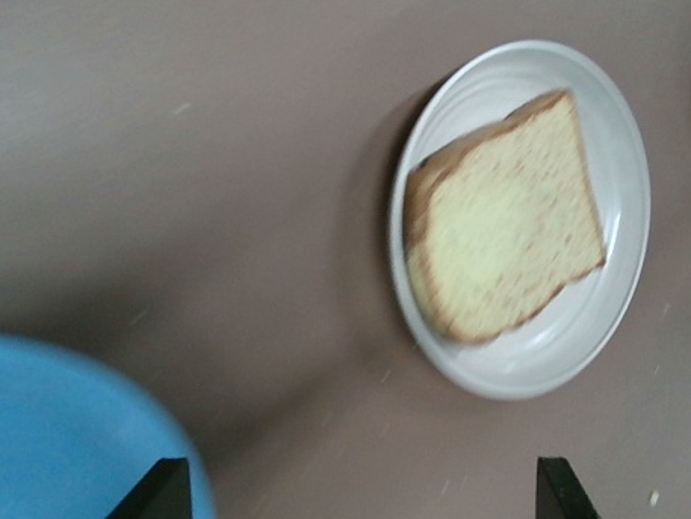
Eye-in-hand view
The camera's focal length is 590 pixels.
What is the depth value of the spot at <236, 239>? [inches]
Roughly 10.8 inches.
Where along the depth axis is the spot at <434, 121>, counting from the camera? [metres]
Somewhere near 0.305 metres.
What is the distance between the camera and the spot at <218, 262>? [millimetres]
Close to 272 millimetres.
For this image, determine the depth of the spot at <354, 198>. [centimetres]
It's about 30.1 centimetres away.
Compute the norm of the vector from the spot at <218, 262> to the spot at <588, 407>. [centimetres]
Looks like 28.5 centimetres.
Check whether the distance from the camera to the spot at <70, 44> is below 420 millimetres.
Yes
